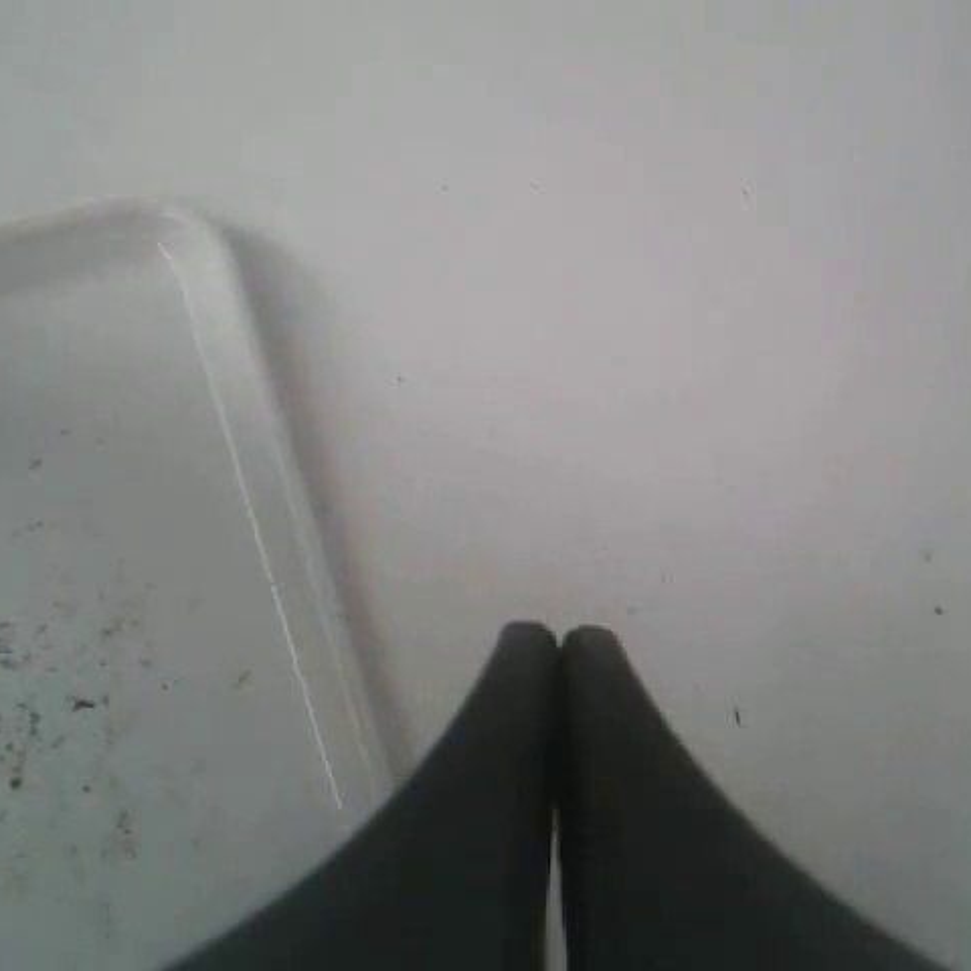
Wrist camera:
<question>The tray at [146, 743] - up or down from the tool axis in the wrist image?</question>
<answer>Down.</answer>
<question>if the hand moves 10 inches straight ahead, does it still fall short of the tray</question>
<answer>No.</answer>
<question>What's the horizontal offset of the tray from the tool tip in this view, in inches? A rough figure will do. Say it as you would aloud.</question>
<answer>Left: five inches.</answer>
